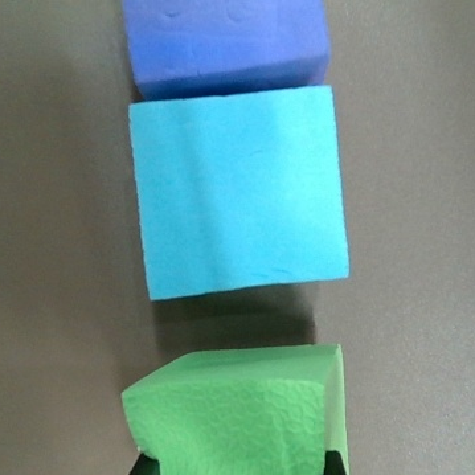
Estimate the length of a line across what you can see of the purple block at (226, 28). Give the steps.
Actual span ≈ 5.9 cm
Opposite edges: (127, 34), (325, 23)
Span in pixels = sqrt((325 - 127)^2 + (34 - 23)^2) = 198 px
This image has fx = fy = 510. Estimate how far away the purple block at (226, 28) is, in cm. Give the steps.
Distance = focal length * actual span / span in pixels = 510 * 5.9 / 198 = 15.2 cm
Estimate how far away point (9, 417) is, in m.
0.22
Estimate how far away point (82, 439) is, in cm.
22.2
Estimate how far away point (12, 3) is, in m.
0.21
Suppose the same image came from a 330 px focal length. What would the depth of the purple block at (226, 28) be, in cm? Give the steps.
Distance = focal length * actual span / span in pixels = 330 * 5.9 / 198 = 9.8 cm
